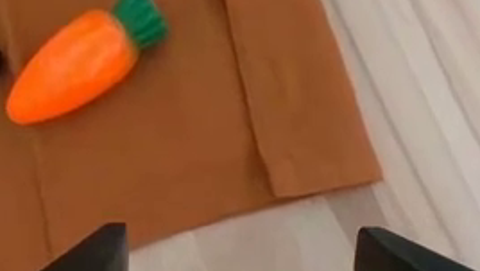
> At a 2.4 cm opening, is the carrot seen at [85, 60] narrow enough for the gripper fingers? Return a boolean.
false
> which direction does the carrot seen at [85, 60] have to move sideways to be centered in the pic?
right
